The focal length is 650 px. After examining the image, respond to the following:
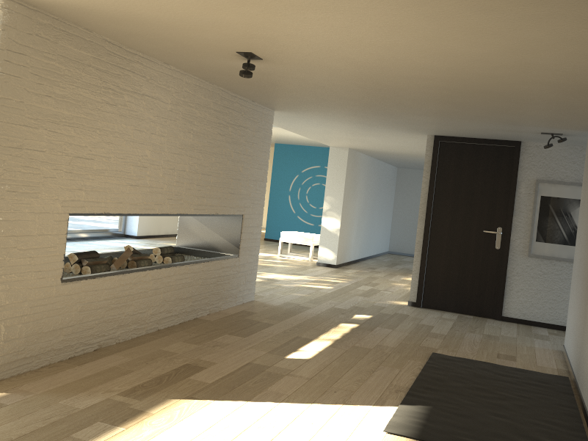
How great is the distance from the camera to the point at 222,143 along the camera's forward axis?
18.2 feet

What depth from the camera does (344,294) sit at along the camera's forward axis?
7.79 meters

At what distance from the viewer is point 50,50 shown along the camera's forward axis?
11.2 feet

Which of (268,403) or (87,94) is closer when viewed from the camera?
(268,403)

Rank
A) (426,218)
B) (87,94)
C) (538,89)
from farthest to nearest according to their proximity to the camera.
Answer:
(426,218)
(538,89)
(87,94)

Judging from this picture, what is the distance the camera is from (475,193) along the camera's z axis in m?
7.25

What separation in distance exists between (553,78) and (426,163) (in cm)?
364

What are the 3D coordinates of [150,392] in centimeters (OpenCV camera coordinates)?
(-77, 92, 347)

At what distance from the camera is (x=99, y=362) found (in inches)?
154

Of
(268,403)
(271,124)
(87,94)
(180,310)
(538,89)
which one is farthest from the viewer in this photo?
(271,124)

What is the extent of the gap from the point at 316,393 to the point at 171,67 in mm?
2471

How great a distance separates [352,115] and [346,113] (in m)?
0.14

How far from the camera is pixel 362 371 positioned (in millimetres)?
4402

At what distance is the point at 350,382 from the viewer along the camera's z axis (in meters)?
4.11

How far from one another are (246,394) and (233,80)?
2452mm

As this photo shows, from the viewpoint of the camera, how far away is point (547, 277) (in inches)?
275

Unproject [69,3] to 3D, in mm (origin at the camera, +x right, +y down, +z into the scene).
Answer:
(-1109, -1072, 3149)

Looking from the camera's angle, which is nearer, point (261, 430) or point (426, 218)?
point (261, 430)

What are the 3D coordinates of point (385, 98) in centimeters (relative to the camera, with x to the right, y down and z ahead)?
(72, -96, 511)

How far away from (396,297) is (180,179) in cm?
395

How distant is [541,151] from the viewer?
7.00m

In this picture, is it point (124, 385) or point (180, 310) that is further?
point (180, 310)

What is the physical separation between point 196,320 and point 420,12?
11.3 ft
